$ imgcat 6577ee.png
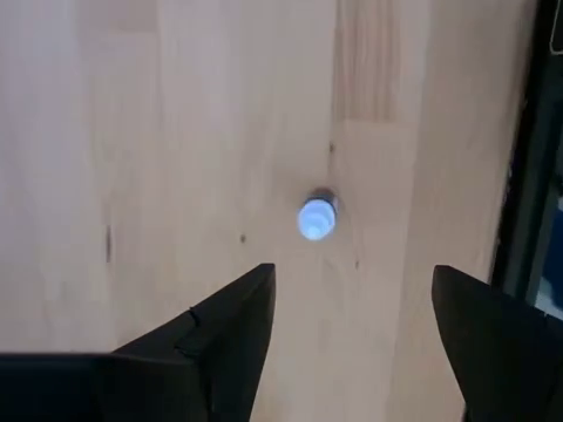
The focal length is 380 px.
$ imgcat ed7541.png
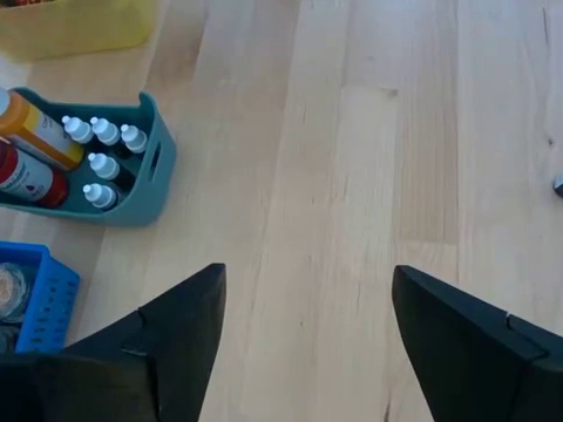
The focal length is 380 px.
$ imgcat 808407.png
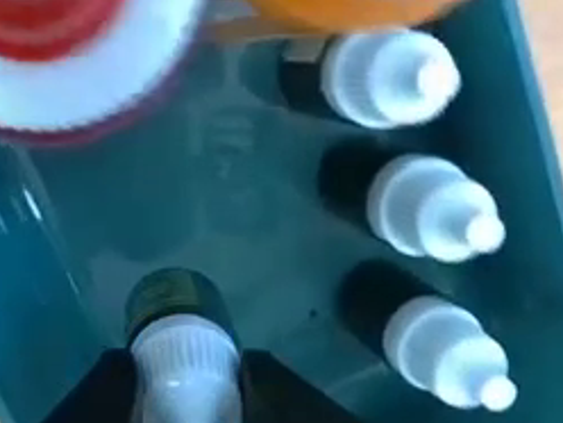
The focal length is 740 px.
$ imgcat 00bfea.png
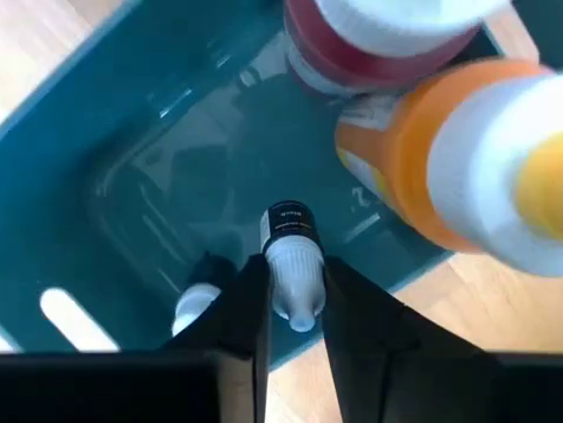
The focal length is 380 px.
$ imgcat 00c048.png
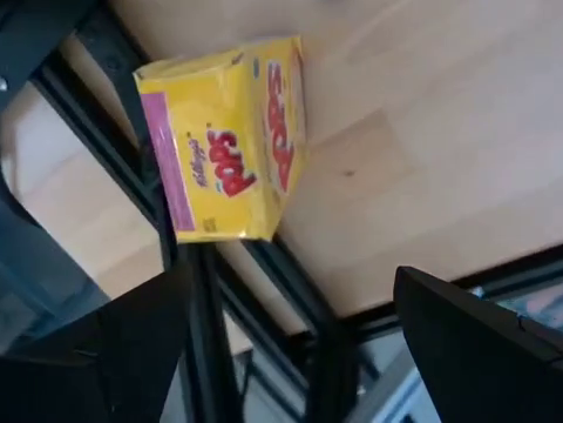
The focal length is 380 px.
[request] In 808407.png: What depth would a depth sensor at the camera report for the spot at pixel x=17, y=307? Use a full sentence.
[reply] The image puts the spot at pixel x=17, y=307 at a depth of 0.120 m.
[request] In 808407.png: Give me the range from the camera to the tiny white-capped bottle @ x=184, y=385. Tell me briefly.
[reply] The tiny white-capped bottle @ x=184, y=385 sits 0.096 m from the camera.
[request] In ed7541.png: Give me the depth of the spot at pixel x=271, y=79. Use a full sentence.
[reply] The camera is separated from the spot at pixel x=271, y=79 by 0.343 m.
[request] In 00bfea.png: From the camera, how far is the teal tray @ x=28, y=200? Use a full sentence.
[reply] The distance from the camera to the teal tray @ x=28, y=200 is 0.113 m.
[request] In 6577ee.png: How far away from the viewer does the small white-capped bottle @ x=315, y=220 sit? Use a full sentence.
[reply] The range from the camera to the small white-capped bottle @ x=315, y=220 is 0.180 m.
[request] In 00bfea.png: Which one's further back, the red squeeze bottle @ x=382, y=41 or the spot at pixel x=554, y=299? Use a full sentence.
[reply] Between the spot at pixel x=554, y=299 and the red squeeze bottle @ x=382, y=41, the one that lies farther from the camera is the spot at pixel x=554, y=299.
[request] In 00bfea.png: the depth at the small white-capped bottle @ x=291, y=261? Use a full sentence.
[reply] Measured from the camera, the small white-capped bottle @ x=291, y=261 is 0.103 m away.
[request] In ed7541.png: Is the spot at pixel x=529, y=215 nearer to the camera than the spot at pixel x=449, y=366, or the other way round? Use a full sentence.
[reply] The nearer to the camera, of the spot at pixel x=449, y=366 and the spot at pixel x=529, y=215, is the spot at pixel x=449, y=366.
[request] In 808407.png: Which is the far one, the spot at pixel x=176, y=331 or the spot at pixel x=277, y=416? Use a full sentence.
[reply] Checking the spot at pixel x=176, y=331 against the spot at pixel x=277, y=416, the farther from the camera turns out to be the spot at pixel x=176, y=331.
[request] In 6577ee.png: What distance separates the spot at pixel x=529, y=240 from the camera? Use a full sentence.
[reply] Measured from the camera, the spot at pixel x=529, y=240 is 0.197 m away.
